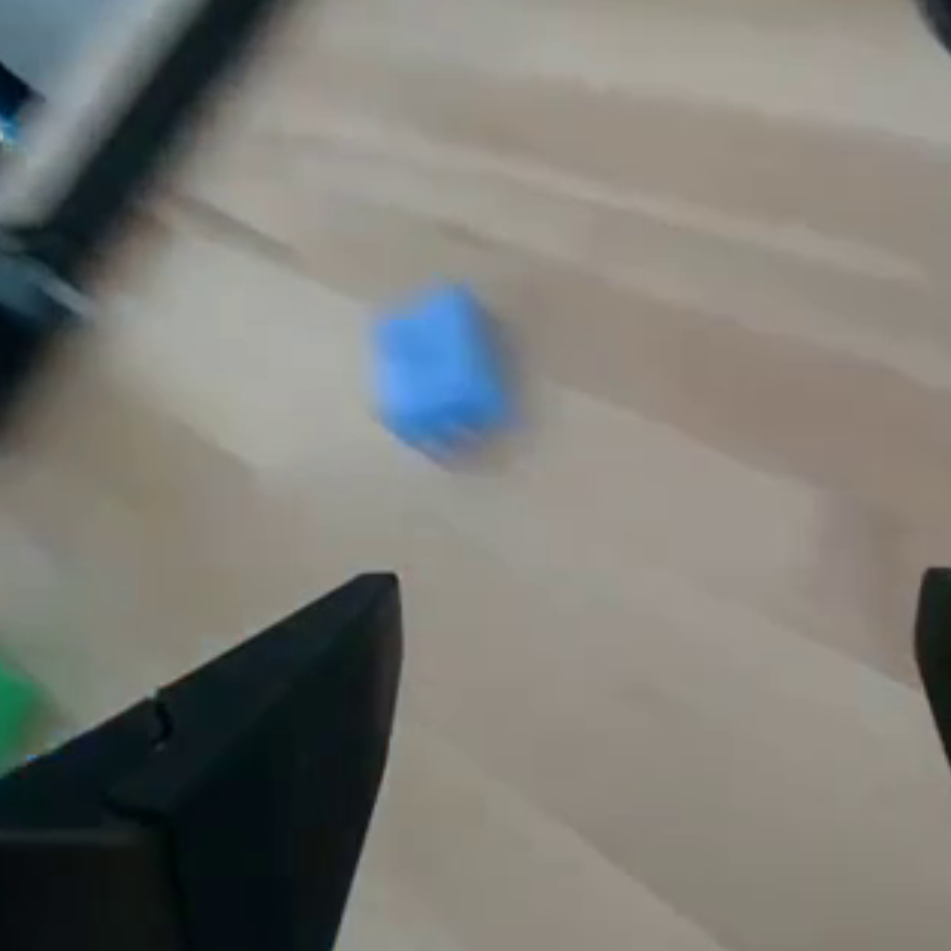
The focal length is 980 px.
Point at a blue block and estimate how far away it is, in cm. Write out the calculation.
Position in the image: (439, 366)
Opposite edges: (416, 299), (454, 451)
Size in pixels = sqrt((454 - 416)^2 + (451 - 299)^2) = 157 px
True size ≈ 6.4 cm
Distance = focal length * true size / size in pixels = 980 * 6.4 / 157 = 39.9 cm
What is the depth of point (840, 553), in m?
0.319
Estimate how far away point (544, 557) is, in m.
0.369
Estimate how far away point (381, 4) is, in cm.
57.6
